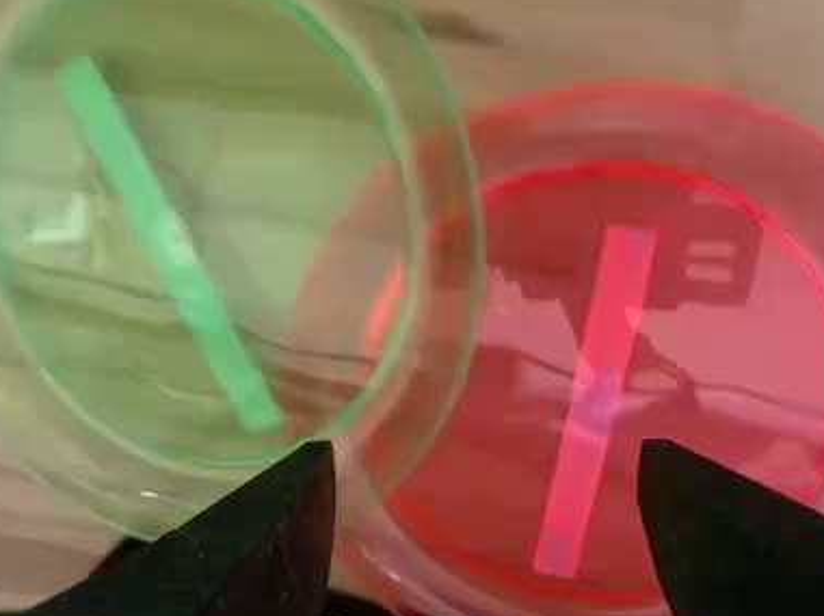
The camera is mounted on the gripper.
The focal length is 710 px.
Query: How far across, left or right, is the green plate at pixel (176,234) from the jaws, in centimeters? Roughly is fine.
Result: left: 8 cm
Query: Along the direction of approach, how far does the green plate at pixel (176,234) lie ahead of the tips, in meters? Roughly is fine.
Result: 0.09 m
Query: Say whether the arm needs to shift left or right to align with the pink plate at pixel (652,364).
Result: right
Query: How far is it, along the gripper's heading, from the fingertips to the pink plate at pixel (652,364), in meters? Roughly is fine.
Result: 0.07 m
